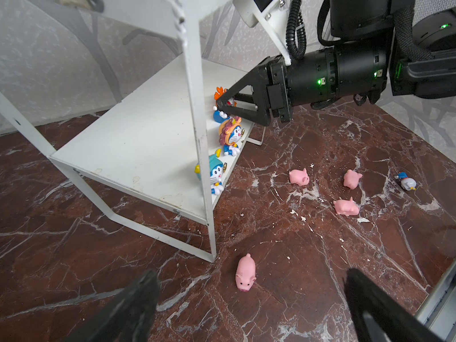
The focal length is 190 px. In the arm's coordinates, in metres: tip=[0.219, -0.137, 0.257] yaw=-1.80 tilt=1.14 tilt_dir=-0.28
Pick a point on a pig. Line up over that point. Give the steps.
Pig: pixel (244, 278)
Going straight down, the gripper lands at: (231, 316)
Offset right in the picture ~ 0.017 m
Offset up in the picture ~ 0.044 m
Picture right, in the arm's axes = (cos(yaw), sin(yaw)) = (cos(-1.80), sin(-1.80)) = (-0.227, -0.974)
Picture up, in the arm's axes = (-sin(yaw), cos(yaw)) = (0.974, -0.227)
Move = offset right * picture right + offset up * picture up = 0.017 * (-0.227, -0.974) + 0.044 * (0.974, -0.227) = (0.039, -0.027) m
New position = tip + move = (0.219, -0.137) + (0.039, -0.027) = (0.258, -0.164) m
Length of the move = sqrt(0.039**2 + (-0.027)**2) = 0.047 m
Lined up before moving (within 0.02 m)? 0.047 >= 0.02, so no
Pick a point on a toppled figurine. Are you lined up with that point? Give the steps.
Toppled figurine: pixel (351, 177)
Going straight down, the gripper lands at: (231, 316)
Offset right in the picture ~ 0.263 m
Offset up in the picture ~ 0.246 m
Picture right, in the arm's axes = (cos(yaw), sin(yaw)) = (cos(-1.80), sin(-1.80)) = (-0.227, -0.974)
Picture up, in the arm's axes = (-sin(yaw), cos(yaw)) = (0.974, -0.227)
Move = offset right * picture right + offset up * picture up = 0.263 * (-0.227, -0.974) + 0.246 * (0.974, -0.227) = (0.180, -0.312) m
New position = tip + move = (0.219, -0.137) + (0.180, -0.312) = (0.399, -0.449) m
Length of the move = sqrt(0.180**2 + (-0.312)**2) = 0.360 m
Lined up (within 0.02 m)? 0.360 >= 0.02, so no
